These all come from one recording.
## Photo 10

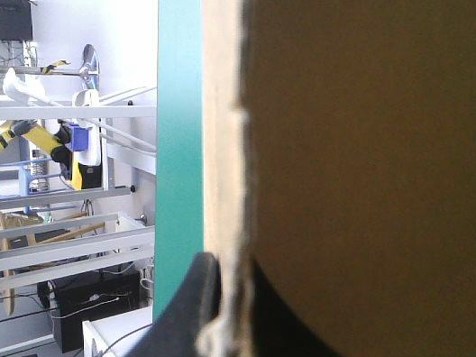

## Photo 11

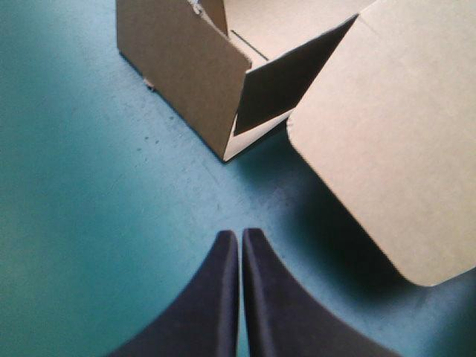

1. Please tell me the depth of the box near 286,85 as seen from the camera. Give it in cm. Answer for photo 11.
28 cm.
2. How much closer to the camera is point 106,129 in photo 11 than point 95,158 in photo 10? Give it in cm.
249 cm.
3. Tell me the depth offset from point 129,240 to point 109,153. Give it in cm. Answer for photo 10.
71 cm.
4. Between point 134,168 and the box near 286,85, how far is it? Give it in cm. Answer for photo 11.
14 cm.
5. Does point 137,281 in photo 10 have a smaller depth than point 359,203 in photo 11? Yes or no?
No.
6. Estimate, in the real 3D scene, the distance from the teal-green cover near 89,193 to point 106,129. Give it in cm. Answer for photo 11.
6 cm.
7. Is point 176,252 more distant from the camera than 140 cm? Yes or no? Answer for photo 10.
No.
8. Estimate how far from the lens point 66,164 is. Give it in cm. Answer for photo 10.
309 cm.
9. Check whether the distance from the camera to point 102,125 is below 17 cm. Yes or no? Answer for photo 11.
No.
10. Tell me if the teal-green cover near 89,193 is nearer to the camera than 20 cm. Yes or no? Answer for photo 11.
No.
